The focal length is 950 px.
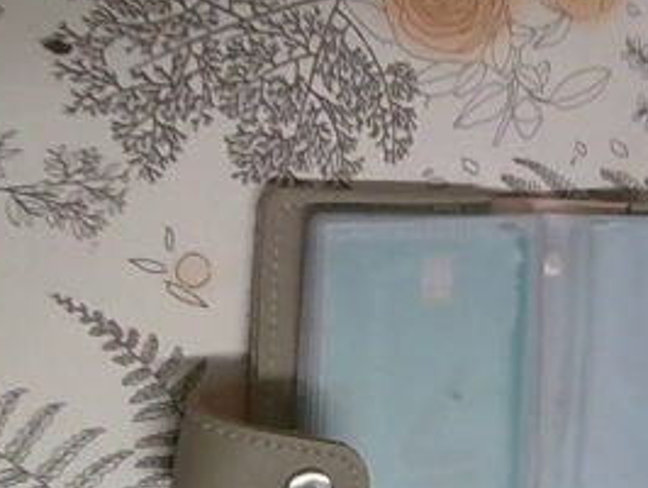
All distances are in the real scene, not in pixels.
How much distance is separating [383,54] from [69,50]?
0.070m

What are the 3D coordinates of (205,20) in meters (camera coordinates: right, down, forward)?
(-0.024, -0.046, 0.194)

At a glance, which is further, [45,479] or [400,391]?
[400,391]

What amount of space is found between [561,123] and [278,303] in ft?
0.291

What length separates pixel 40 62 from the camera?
0.181 m

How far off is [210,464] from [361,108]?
0.083m

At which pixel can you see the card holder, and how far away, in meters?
(515, 418), 0.231 meters

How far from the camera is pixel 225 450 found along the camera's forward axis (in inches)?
7.38

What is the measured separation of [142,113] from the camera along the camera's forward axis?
191 millimetres

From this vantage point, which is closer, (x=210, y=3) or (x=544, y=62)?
(x=210, y=3)

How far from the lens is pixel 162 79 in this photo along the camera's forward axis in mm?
192

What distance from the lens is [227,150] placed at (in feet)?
0.656

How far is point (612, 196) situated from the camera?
0.817 ft

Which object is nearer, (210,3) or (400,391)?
(210,3)

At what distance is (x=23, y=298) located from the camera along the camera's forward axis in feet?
0.609

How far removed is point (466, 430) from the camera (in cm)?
22.5

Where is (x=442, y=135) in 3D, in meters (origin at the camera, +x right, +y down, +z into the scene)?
(0.028, -0.026, 0.223)

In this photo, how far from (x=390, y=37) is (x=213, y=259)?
64 mm
